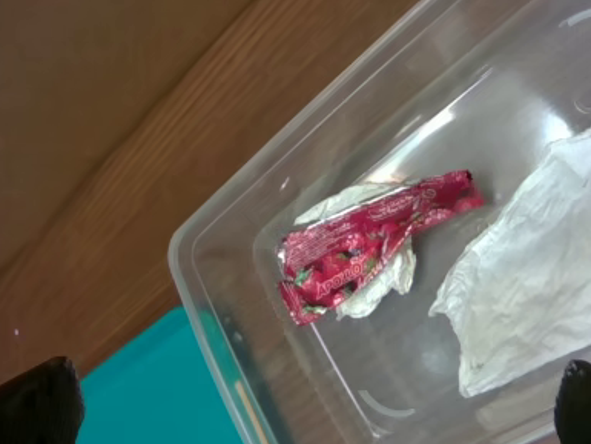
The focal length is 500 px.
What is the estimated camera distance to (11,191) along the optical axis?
50.7cm

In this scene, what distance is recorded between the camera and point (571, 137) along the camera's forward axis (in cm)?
28.0

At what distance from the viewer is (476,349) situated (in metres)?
0.287

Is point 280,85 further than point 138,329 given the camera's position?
No

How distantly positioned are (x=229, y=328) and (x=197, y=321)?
0.123 m

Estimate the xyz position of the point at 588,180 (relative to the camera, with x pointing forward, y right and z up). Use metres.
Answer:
(0.270, 0.164, 0.023)

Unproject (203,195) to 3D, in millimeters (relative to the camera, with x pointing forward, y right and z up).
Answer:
(454, -83, 24)

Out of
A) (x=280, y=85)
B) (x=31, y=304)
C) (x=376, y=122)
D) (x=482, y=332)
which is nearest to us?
(x=482, y=332)

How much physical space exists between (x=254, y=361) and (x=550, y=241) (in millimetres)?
245

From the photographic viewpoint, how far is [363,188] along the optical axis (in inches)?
12.79

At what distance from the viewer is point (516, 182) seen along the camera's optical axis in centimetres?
30.0

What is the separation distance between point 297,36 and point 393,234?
0.641ft

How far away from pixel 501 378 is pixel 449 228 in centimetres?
9.6

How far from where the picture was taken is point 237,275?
0.424m

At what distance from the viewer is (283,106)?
406 millimetres

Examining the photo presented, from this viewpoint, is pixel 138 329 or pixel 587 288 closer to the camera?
pixel 587 288

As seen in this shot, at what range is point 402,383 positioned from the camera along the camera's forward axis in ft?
1.111

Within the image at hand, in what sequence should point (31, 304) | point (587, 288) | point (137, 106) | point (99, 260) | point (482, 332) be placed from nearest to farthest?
point (587, 288), point (482, 332), point (137, 106), point (99, 260), point (31, 304)

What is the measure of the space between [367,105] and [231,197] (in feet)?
0.335

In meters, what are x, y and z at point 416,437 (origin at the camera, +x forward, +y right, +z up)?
(0.332, 0.081, -0.143)

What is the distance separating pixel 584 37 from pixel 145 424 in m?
0.476

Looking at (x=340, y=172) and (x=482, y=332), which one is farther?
(x=340, y=172)

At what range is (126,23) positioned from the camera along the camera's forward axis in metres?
0.395
